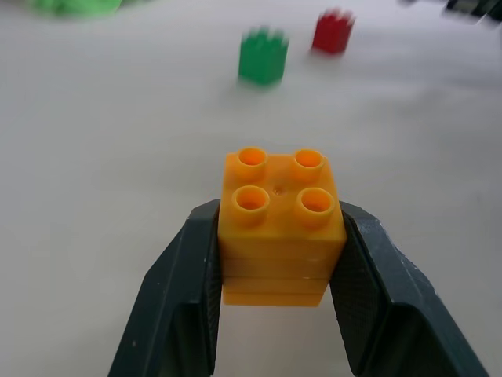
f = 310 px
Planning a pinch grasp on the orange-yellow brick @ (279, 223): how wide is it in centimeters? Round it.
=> 3 centimetres
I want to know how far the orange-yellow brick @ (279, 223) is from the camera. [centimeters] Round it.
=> 8 centimetres
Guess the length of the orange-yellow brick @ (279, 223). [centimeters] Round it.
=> 5 centimetres
